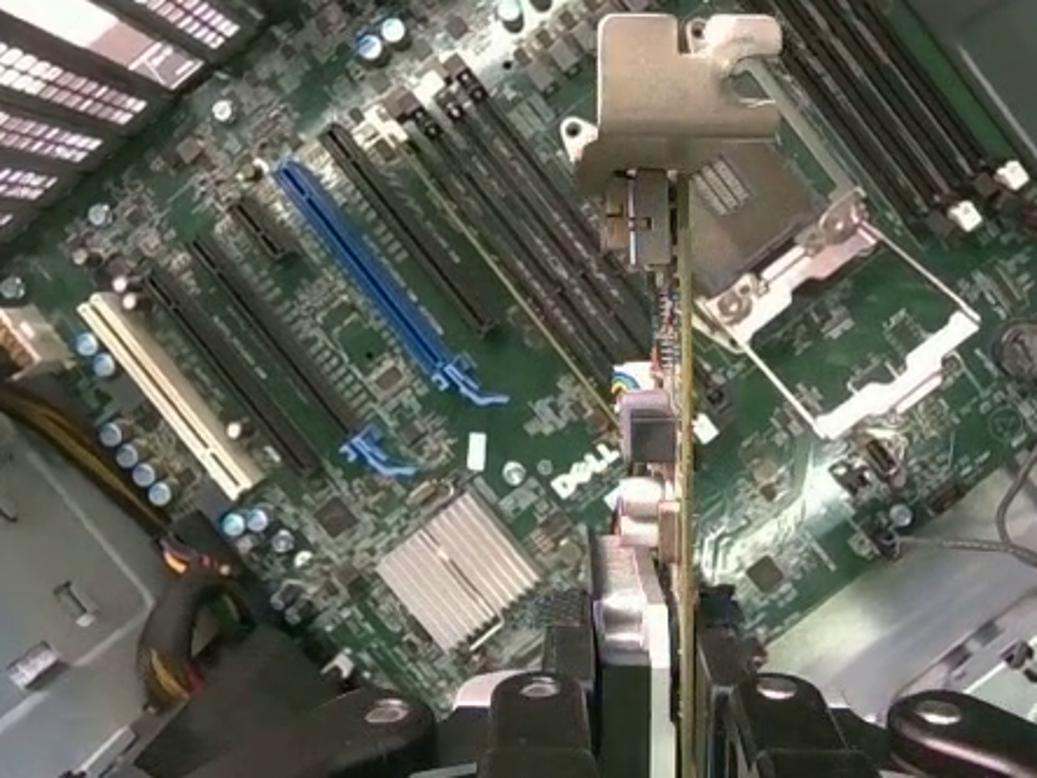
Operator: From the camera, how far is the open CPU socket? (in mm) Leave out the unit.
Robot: 328
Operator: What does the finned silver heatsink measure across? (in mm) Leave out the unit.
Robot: 45
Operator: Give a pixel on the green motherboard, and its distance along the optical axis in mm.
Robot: x=545, y=29, 321 millimetres
